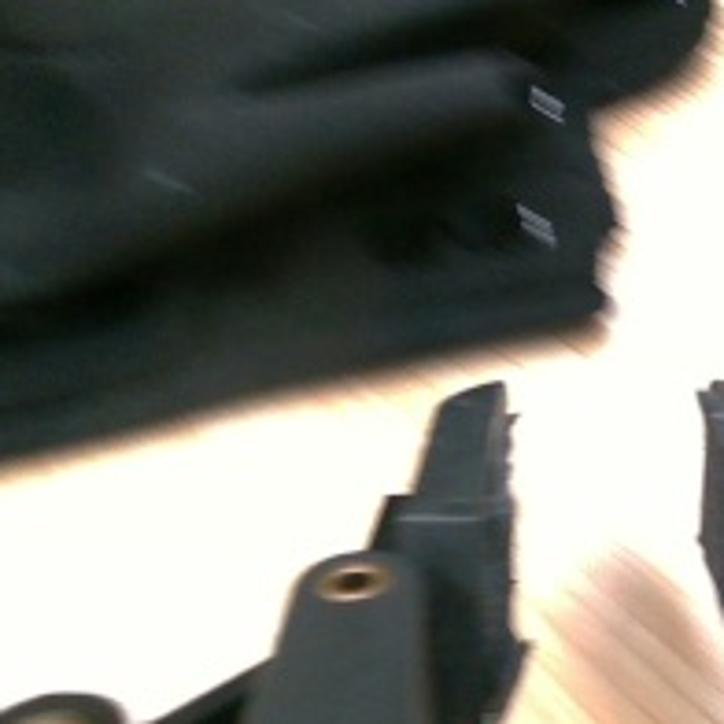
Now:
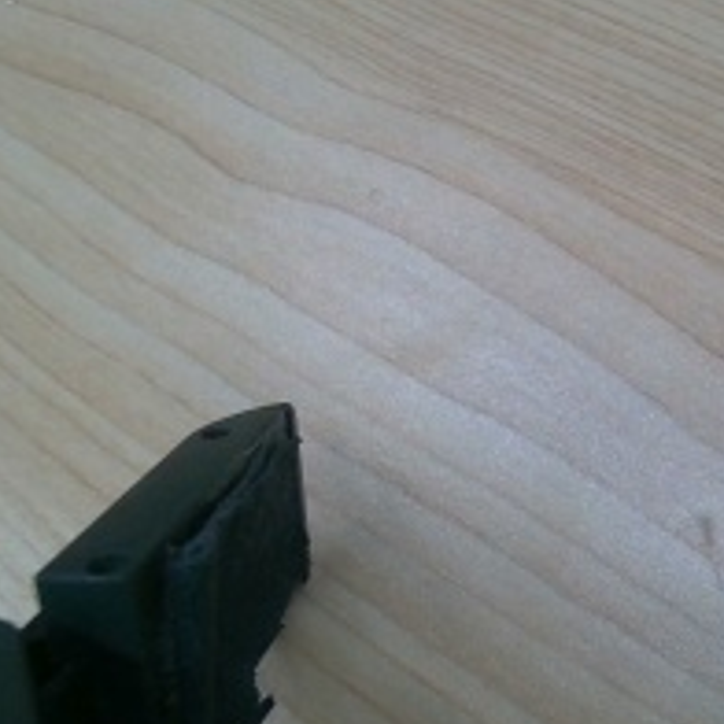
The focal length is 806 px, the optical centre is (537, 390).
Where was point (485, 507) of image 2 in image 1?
out of view
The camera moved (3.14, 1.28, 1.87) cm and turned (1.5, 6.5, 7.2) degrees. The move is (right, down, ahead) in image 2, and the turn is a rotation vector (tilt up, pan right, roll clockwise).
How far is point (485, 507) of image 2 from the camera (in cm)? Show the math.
Match in image 1: out of view, so can't triangulate
Estimated depth ≈ 10.6 cm
